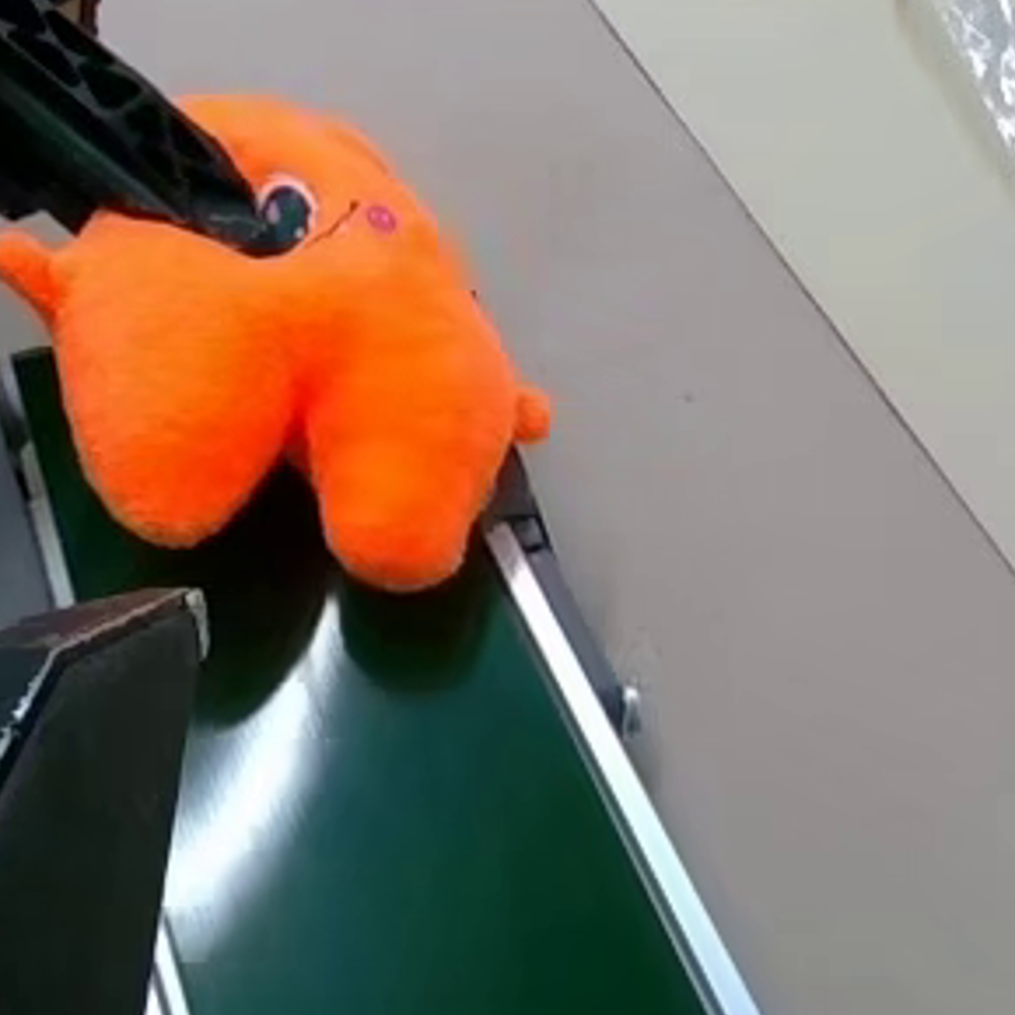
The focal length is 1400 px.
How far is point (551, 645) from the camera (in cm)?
25.8
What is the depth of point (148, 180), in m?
0.259
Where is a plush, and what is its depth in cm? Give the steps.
Location: (344, 358)
Edge pixels: (170, 224), (433, 583)
Size in pixels = √((433 − 170)² + (583 − 224)²) = 445 px
Physical size ≈ 8.2 cm
Distance from the camera = focal length × physical size ÷ size in pixels = 1400 × 8.2 ÷ 445 = 25.8 cm
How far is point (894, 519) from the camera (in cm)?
34.7
